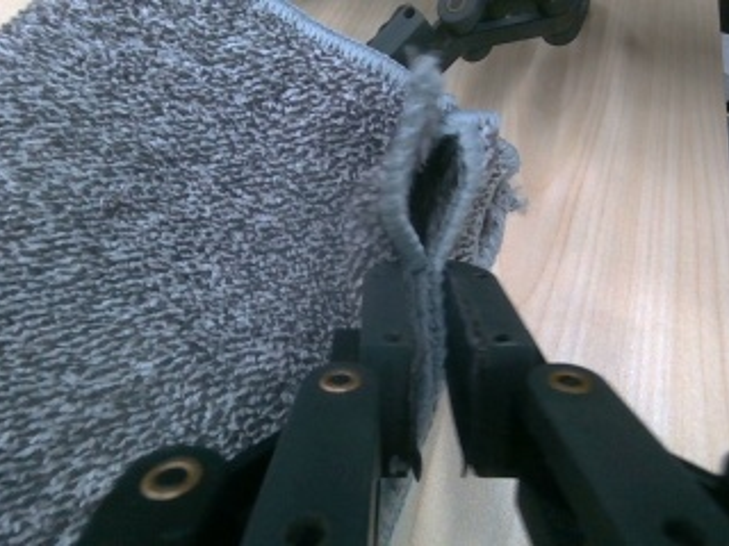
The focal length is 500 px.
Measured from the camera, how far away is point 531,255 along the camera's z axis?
0.145 meters

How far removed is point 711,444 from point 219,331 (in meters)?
0.128

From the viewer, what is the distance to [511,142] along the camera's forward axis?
0.546ft

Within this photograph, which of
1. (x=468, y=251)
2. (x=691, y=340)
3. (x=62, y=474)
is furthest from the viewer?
(x=691, y=340)

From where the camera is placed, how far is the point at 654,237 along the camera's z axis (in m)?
0.157

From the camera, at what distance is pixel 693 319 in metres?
0.145

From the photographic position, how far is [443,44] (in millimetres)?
115

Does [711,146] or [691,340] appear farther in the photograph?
[711,146]

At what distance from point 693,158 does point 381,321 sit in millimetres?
163

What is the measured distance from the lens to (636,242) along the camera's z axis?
155 millimetres

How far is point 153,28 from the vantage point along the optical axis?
0.403 feet

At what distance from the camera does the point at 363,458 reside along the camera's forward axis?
2.18 inches

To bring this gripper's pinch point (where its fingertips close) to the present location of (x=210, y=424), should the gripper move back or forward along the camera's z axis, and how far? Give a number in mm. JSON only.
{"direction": "back", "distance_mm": 25}

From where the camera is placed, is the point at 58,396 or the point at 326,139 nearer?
the point at 58,396

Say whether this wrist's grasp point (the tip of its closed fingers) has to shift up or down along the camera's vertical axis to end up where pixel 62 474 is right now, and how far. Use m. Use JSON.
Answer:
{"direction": "down", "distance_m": 0.027}

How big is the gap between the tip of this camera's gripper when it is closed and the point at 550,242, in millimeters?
59

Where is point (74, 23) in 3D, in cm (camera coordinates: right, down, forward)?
(-6.8, -5.9, 11.7)

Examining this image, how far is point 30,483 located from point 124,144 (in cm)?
7.0

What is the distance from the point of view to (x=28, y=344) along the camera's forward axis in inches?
3.64

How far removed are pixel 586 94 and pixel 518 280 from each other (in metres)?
0.094

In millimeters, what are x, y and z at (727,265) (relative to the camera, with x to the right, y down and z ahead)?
(119, -3, 157)

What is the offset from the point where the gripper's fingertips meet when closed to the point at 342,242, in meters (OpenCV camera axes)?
(-0.017, -0.014, -0.012)

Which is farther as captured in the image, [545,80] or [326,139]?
[545,80]

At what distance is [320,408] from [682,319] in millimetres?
129

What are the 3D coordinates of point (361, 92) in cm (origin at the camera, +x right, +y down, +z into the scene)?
(-0.1, -4.2, 11.5)

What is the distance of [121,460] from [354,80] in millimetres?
91

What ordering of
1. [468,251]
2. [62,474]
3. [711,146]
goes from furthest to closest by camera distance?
1. [711,146]
2. [468,251]
3. [62,474]
